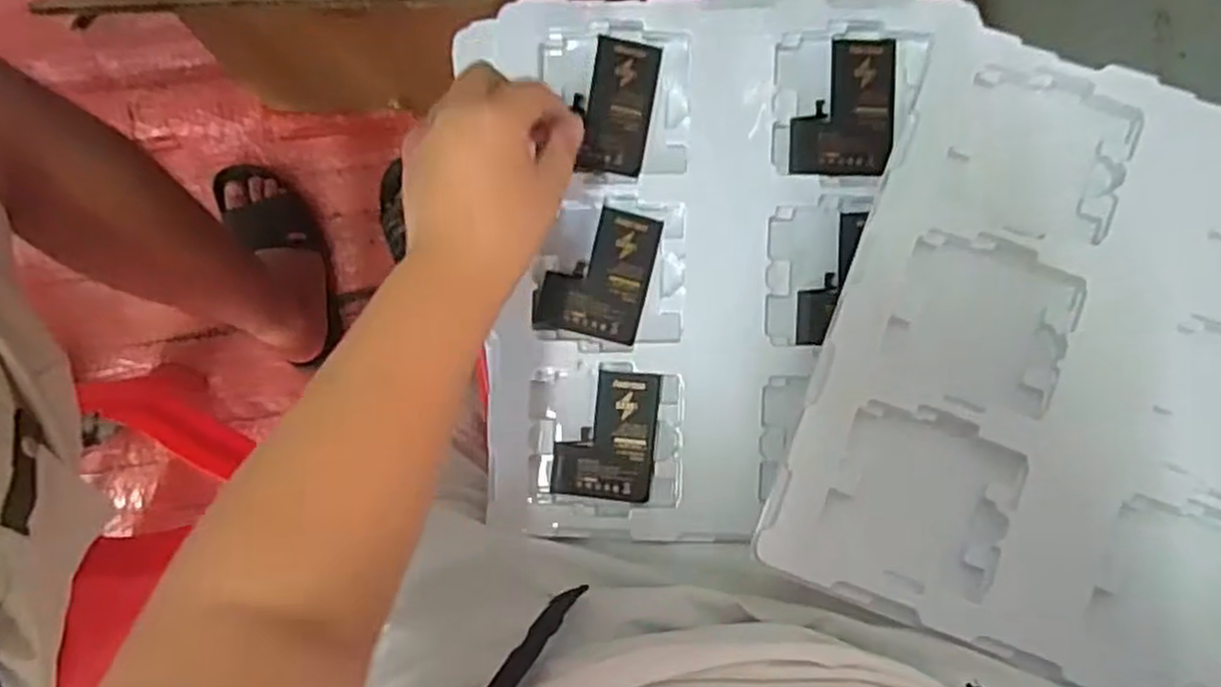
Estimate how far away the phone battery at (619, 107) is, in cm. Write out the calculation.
Opposite edges: (631, 40), (605, 174)
Physical size: about 8.2 cm
Apparent size = sqrt((631 - 605)^2 + (174 - 40)^2) = 136 px
Focal length: about 790 px
Distance = focal length * physical size / apparent size = 790 * 8.2 / 136 = 47.6 cm
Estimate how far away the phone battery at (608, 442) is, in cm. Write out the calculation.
Opposite edges: (605, 370), (605, 501)
Physical size: about 8.0 cm
Apparent size = 501 - 370 = 131 px
Distance = focal length * physical size / apparent size = 790 * 8.0 / 131 = 48.2 cm
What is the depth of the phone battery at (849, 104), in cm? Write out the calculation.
Opposite edges: (840, 39), (840, 177)
Physical size: about 8.1 cm
Apparent size = 177 - 39 = 138 px
Distance = focal length * physical size / apparent size = 790 * 8.1 / 138 = 46.4 cm
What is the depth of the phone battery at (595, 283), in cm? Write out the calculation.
Opposite edges: (612, 206), (579, 337)
Physical size: about 8.2 cm
Apparent size = sqrt((612 - 579)^2 + (337 - 206)^2) = 135 px
Distance = focal length * physical size / apparent size = 790 * 8.2 / 135 = 48.0 cm
